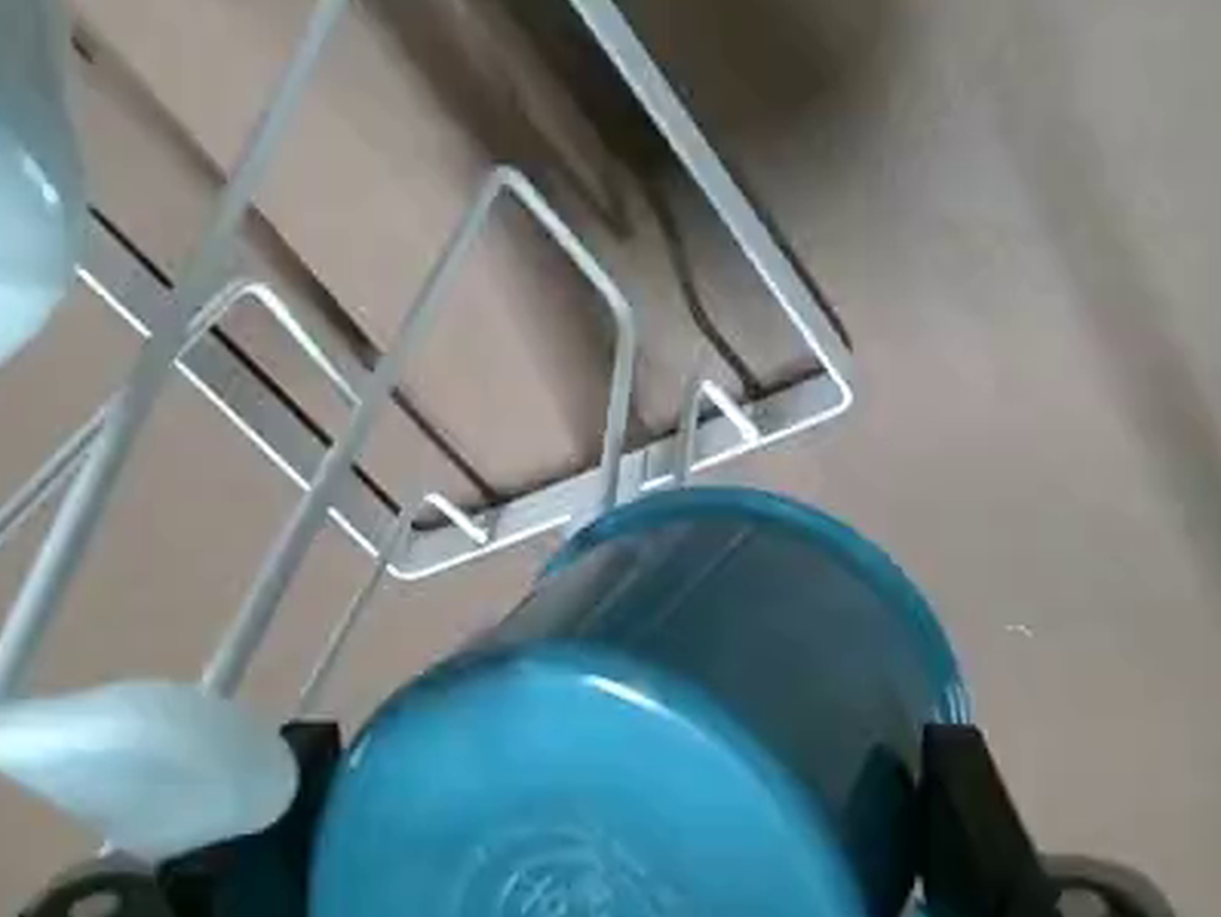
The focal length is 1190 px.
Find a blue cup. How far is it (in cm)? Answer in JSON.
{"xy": [615, 863], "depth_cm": 11.9}
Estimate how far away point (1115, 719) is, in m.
0.34
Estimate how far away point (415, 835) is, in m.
0.12
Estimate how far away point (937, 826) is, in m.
0.13
